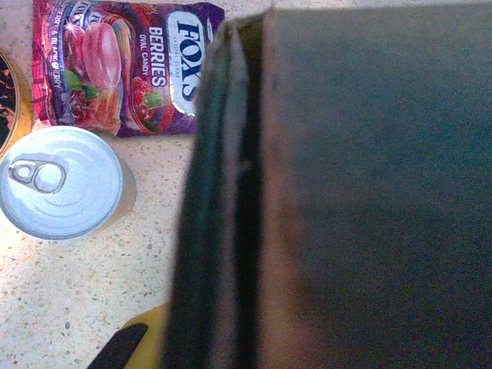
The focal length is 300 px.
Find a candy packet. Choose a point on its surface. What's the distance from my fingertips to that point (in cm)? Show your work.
Where the fingertips would meet: pixel (250, 294), depth ≈ 9.3 cm
Candy packet: pixel (123, 65), depth ≈ 24.2 cm
Forward = object depth - fingertip depth = 24.2 - 9.3 = 14.9 cm
Right of the fingertips ≈ -10.1 cm
Down from the fingertips ≈ -13.1 cm
Distance = sqrt(forward^2 + right^2 + down^2) = sqrt(14.9^2 + (-10.1)^2 + (-13.1)^2) = 22.3 cm
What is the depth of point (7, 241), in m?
0.234
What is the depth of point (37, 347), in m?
0.227
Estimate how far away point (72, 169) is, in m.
0.195
